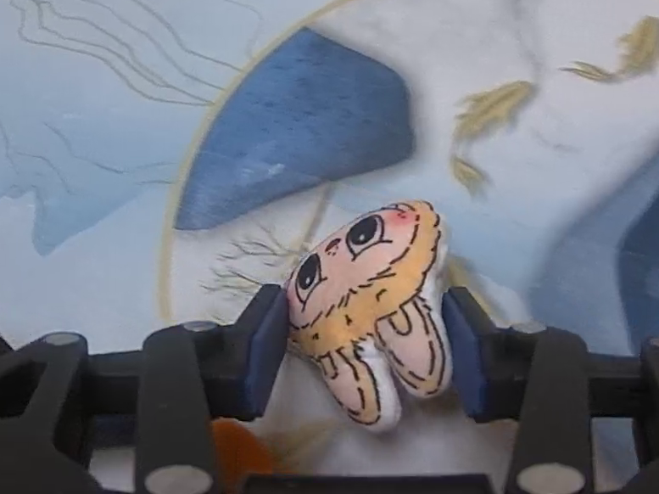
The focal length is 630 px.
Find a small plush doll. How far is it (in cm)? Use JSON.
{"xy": [364, 299], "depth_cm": 13.4}
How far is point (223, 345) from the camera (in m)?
0.11
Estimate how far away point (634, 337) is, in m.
0.17
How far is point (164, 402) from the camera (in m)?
0.07
